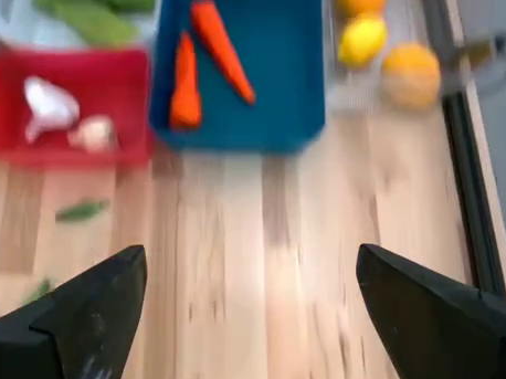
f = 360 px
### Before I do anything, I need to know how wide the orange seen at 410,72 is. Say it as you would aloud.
Six centimetres

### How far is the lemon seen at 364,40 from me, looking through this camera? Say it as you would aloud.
Forty-three centimetres

